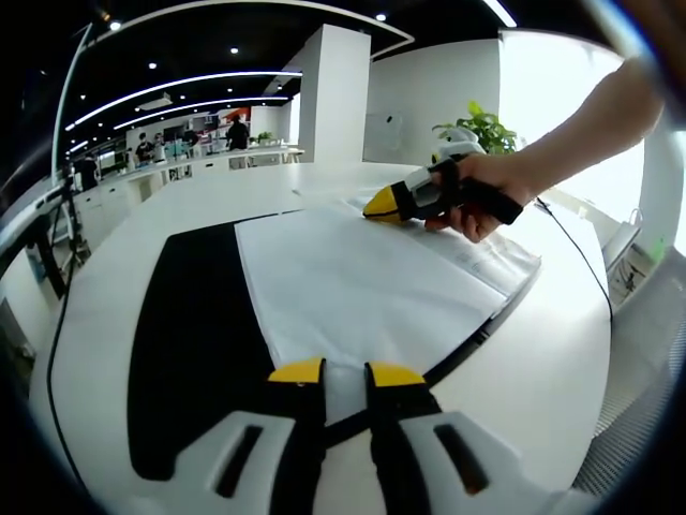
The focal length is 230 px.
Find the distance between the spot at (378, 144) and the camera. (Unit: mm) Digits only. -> 3276
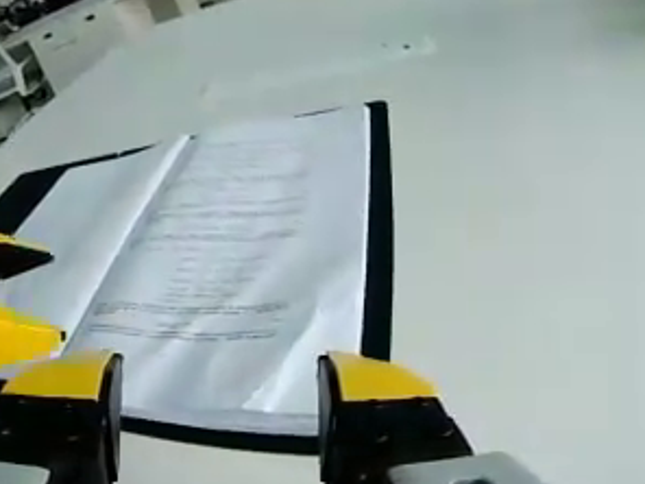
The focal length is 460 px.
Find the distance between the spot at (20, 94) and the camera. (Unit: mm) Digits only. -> 2558
